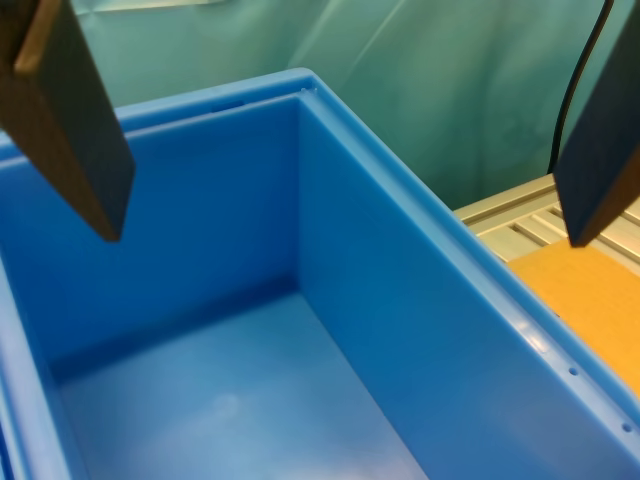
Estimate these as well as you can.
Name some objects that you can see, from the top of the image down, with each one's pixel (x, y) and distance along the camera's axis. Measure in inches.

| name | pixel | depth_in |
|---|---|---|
| teal curtain | [468, 94] | 22.2 |
| orange cardboard sheet | [591, 292] | 15.6 |
| blue plastic bin | [280, 297] | 13.5 |

